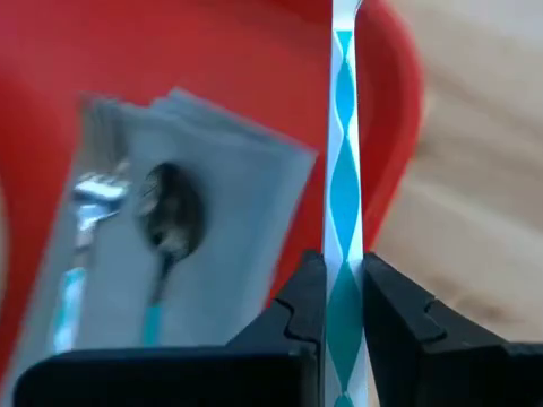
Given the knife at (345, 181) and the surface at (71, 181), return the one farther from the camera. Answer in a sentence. The surface at (71, 181) is deeper.
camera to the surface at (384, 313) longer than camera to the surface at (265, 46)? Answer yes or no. no
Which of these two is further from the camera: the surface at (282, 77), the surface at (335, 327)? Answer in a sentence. I think the surface at (282, 77).
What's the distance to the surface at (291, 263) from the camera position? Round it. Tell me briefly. Looks like 19 centimetres.
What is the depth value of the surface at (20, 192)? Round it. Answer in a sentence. The surface at (20, 192) sits about 22 centimetres away.
